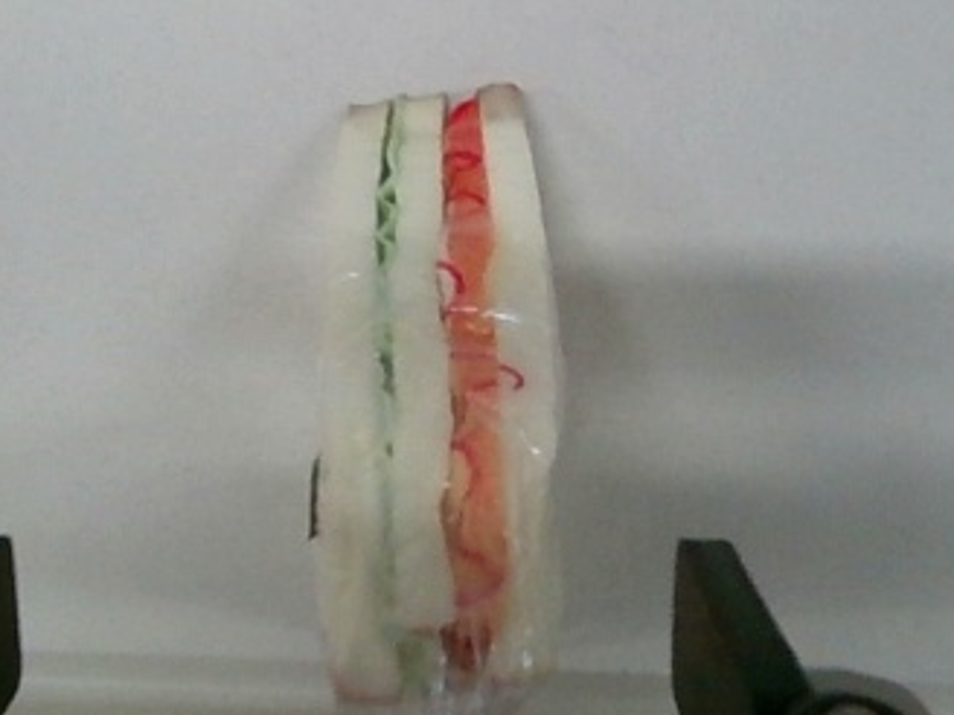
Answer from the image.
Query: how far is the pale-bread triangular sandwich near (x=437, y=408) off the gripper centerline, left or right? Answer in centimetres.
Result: Should be 1.2 cm to the right.
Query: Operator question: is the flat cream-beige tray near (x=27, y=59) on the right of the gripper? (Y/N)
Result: N
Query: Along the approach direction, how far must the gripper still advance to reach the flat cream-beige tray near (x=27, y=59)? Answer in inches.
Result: Looks like 5.9 in.
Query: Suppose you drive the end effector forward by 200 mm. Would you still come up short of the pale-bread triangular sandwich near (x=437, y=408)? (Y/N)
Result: N
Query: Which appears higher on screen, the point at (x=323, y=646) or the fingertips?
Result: In the picture, the fingertips appear higher than the point at (x=323, y=646).
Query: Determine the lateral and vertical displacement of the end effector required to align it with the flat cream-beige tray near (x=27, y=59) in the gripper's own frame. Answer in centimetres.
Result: Shift 9.7 cm to the left and 6.4 cm up.
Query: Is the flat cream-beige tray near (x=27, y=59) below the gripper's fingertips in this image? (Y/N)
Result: N.
